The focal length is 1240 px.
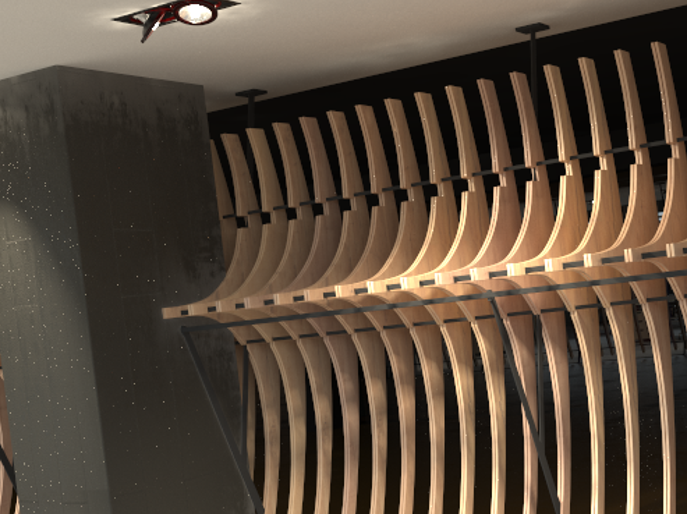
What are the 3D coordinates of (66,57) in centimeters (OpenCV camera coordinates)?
(-131, -94, 599)

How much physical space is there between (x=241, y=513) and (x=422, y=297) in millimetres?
1688

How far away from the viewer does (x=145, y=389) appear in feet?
20.8

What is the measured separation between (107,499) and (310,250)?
72.9 inches

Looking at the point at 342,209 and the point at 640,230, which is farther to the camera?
the point at 342,209

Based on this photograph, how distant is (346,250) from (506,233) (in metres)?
0.92

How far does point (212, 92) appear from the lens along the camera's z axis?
7.31 meters

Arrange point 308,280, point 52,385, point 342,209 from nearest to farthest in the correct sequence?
1. point 52,385
2. point 308,280
3. point 342,209

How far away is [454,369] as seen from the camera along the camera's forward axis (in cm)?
645

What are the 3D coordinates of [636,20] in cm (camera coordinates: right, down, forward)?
(170, -138, 718)

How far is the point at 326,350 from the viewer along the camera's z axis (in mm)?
7069

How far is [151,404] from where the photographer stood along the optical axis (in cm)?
636

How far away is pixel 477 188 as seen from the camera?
6.46 m

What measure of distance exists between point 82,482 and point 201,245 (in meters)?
1.47

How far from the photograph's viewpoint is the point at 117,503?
607cm

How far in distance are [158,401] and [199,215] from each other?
3.61 ft

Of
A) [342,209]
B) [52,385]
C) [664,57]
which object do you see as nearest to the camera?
[664,57]

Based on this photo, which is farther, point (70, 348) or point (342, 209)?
point (342, 209)

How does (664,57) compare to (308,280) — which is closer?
(664,57)

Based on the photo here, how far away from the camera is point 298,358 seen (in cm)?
714

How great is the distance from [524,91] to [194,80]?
6.07 feet

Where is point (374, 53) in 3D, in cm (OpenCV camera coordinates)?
(17, -109, 668)

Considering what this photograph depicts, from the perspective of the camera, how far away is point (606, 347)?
1315 cm
